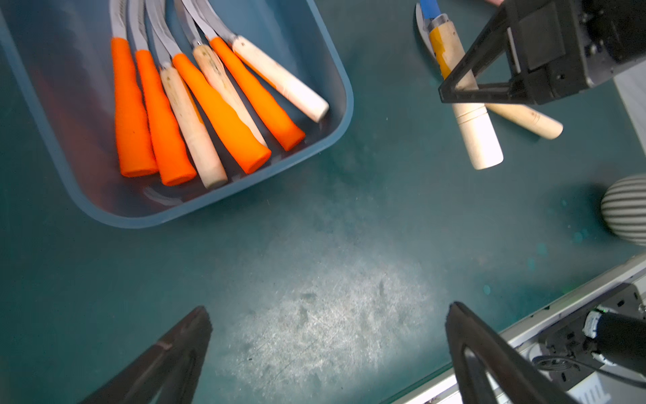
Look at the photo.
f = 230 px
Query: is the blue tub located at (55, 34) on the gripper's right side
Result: no
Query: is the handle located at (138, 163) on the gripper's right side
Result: no
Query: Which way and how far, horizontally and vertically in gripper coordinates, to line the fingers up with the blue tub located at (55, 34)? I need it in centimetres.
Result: 26.8cm to the left, then 12.3cm up
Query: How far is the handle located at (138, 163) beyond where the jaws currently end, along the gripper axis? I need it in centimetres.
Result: approximately 15.1cm
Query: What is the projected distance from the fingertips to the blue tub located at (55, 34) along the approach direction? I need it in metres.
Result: approximately 0.210m
